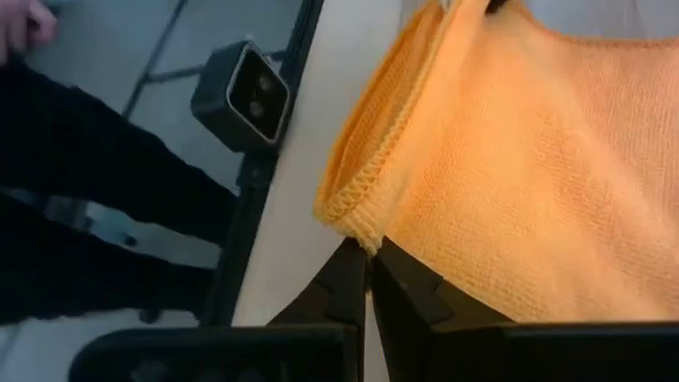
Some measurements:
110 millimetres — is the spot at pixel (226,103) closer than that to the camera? no
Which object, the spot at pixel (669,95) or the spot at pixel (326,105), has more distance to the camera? the spot at pixel (326,105)
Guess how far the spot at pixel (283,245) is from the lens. 183 millimetres
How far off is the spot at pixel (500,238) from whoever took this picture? 127 millimetres
